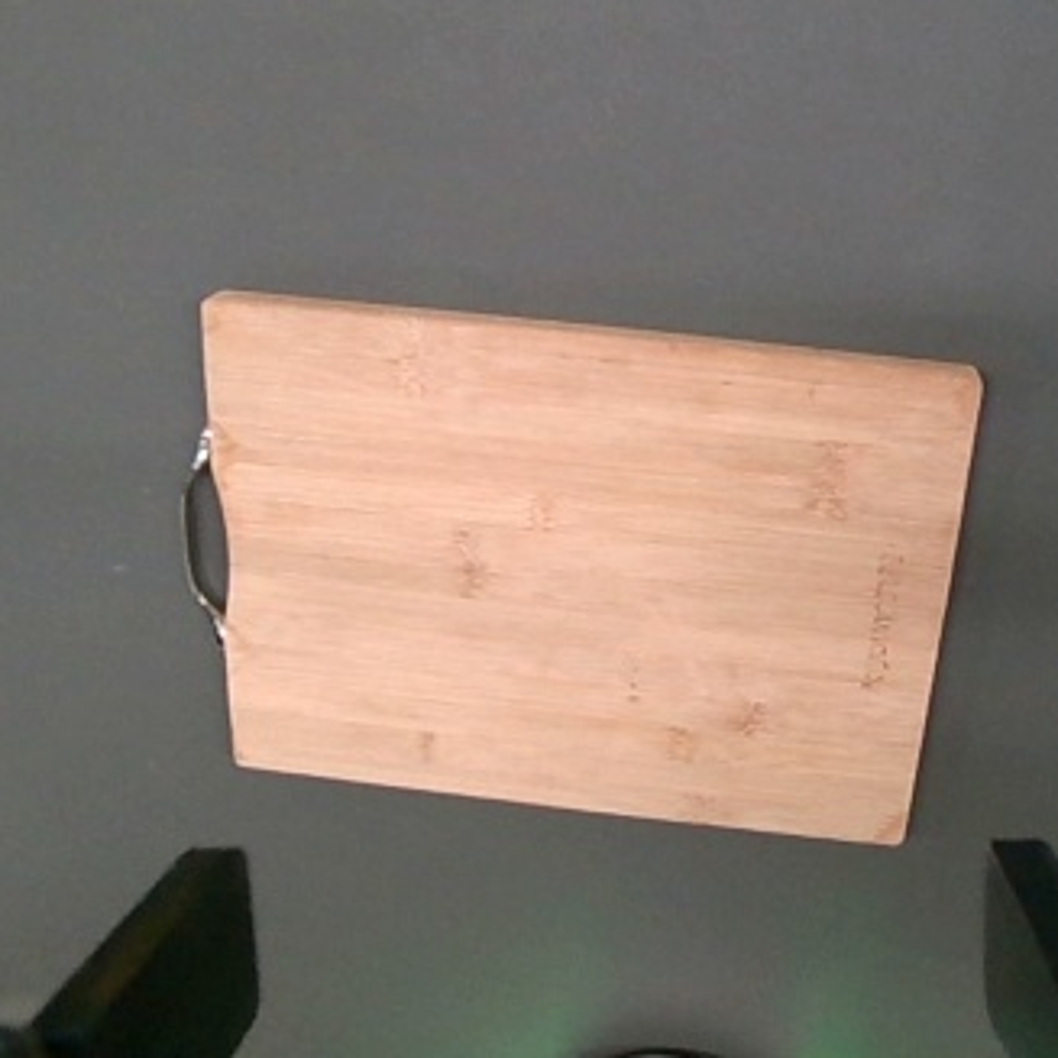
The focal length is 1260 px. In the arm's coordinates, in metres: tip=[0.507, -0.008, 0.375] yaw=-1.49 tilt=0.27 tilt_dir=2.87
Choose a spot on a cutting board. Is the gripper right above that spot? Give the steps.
Cutting board: at (580, 571)
Spot straight below the gripper: (761, 293)
Offset right in the image ≈ -0.081 m
Offset up in the image ≈ -0.124 m
Image right, in the arm's axes = (cos(yaw), sin(yaw)) = (cos(-1.49), sin(-1.49)) = (0.081, -0.997)
Image up, in the arm's axes = (-sin(yaw), cos(yaw)) = (0.997, 0.081)
Move = offset right × image right + offset up × image up = -0.081 × (0.081, -0.997) + (-0.124) × (0.997, 0.081) = (-0.130, 0.071) m
New position = tip + move = (0.507, -0.008) + (-0.130, 0.071) = (0.377, 0.063) m
Distance to move = √((-0.130)² + 0.071²) = 0.148 m
Lined up (within 0.02 m)? 0.148 ≥ 0.02, so no
